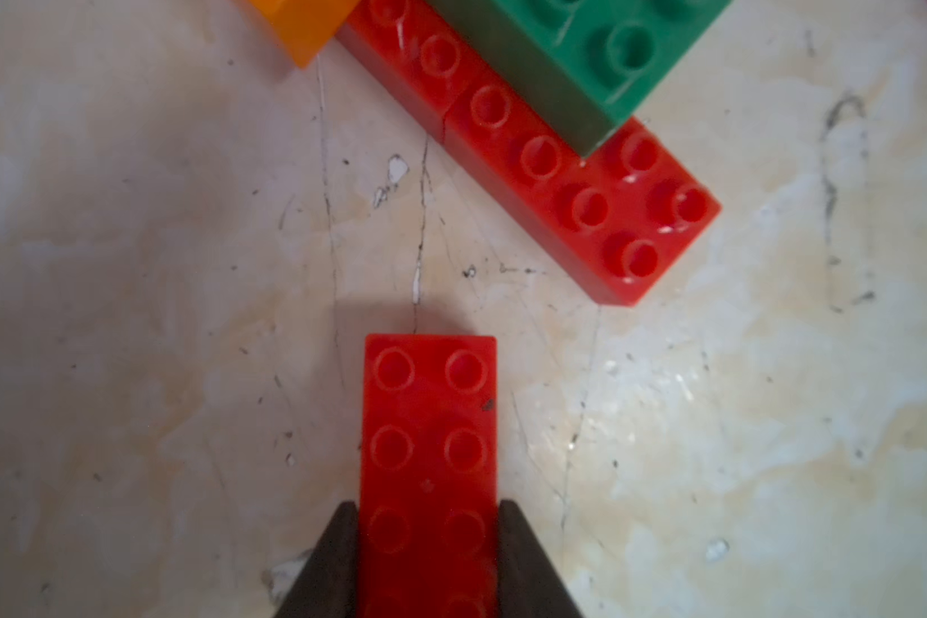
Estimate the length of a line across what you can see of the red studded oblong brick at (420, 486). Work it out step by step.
Real span ≈ 3.0 cm
Edges: (361, 485), (496, 489)
Span in the image = sqrt((496 - 361)^2 + (489 - 485)^2) = 135 px
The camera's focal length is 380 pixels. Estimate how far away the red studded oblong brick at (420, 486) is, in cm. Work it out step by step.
Depth = focal length * real span / span in the image = 380 * 3.0 / 135 = 8.4 cm
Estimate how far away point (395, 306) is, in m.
0.11
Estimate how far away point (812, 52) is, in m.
0.11
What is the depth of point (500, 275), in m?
0.11
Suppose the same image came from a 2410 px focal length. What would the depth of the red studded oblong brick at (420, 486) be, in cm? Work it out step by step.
Depth = focal length * real span / span in the image = 2410 * 3.0 / 135 = 53.6 cm
